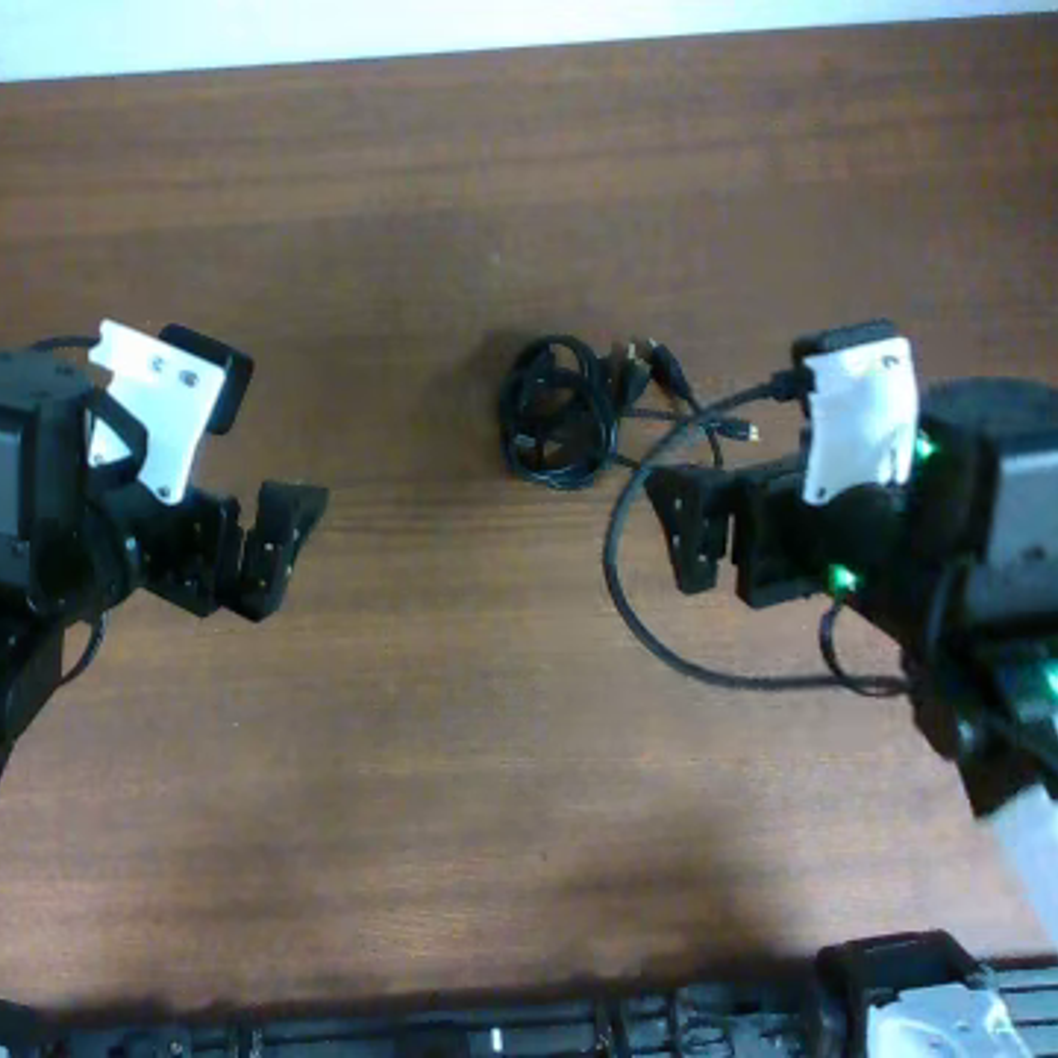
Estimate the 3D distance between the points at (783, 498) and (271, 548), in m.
0.242
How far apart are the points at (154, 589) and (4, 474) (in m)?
0.156
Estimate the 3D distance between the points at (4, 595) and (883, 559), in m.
0.379
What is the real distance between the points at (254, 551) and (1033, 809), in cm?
34.4
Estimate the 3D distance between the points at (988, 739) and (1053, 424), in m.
0.125
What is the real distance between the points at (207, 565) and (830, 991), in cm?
40.0
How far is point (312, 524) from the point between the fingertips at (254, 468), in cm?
5.5
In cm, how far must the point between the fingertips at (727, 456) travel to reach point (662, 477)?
6.0
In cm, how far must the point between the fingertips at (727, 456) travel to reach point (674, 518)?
6.4
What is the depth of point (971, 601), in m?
0.533
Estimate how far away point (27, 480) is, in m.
0.524
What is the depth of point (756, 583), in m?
0.649
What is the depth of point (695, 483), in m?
0.642
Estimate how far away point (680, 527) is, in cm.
69.6
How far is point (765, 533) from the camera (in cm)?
63.8
